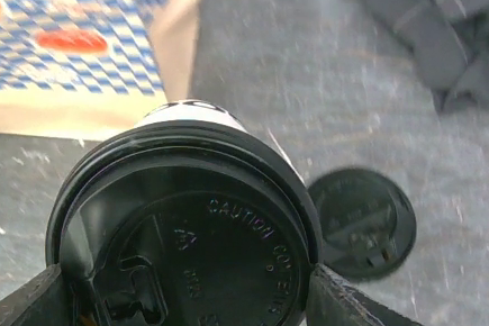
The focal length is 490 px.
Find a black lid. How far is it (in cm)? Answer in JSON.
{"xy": [363, 207], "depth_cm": 35.8}
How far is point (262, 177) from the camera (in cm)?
13.6
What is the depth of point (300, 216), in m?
0.14
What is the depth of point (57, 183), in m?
0.53
